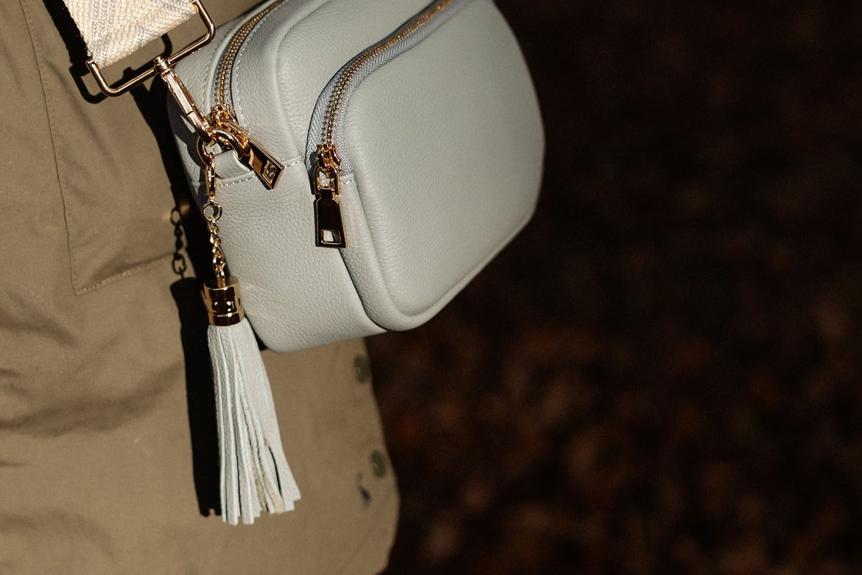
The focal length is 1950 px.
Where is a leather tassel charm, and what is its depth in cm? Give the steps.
Pixel: (246, 414)
Endpoints: (220, 285), (261, 515)
Size in the image = √((261 - 220)² + (515 - 285)²) = 234 px
Actual size ≈ 9.8 cm
Distance = focal length × actual size / size in the image = 1950 × 9.8 / 234 = 81.7 cm
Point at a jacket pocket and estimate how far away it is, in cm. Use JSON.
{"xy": [134, 123], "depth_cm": 82.6}
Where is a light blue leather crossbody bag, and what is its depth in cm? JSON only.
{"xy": [351, 169], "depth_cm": 78.9}
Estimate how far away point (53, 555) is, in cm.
84.3
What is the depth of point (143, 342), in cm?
83.9
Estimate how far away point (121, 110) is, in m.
0.82
